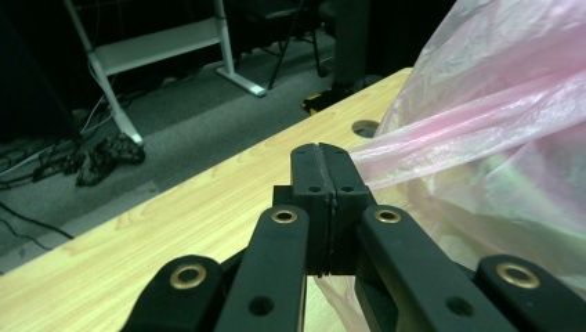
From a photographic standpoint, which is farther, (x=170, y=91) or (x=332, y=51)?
(x=332, y=51)

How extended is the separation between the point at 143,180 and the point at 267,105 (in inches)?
31.75

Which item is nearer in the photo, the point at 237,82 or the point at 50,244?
the point at 50,244

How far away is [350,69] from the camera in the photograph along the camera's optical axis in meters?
1.575

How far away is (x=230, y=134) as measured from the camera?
61.77 inches

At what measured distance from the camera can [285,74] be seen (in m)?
2.090

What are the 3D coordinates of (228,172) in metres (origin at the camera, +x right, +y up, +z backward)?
(-0.084, -0.008, -0.393)

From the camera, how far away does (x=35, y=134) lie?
4.504ft

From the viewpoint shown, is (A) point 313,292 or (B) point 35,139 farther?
(B) point 35,139

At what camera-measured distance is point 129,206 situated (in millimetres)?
1213

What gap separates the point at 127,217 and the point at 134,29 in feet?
5.610

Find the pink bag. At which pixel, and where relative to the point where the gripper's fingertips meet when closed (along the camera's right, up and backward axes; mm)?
(441, 139), offset (48, 18, -2)

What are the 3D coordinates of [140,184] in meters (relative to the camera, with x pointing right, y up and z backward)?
(-0.667, -0.081, -1.307)

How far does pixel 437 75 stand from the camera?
149 mm

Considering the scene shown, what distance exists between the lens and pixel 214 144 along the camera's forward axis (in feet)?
4.957

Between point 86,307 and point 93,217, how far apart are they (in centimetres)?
109.5

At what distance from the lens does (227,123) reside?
5.416 feet

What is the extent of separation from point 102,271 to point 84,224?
3.493 feet
